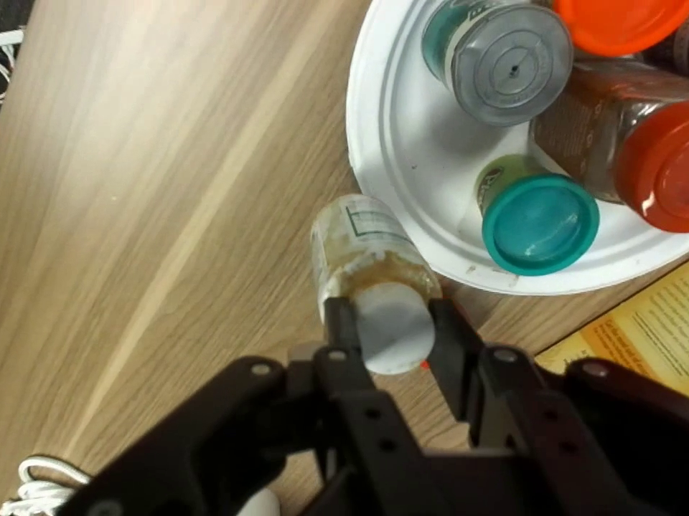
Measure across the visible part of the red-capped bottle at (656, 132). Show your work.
Physical size: about 5.3 cm
Endpoints: (622, 203), (684, 77)
Size in pixels = sqrt((684 - 622)^2 + (203 - 77)^2) = 140 px
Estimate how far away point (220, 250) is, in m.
0.326
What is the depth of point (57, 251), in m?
0.337
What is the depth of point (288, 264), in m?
0.328
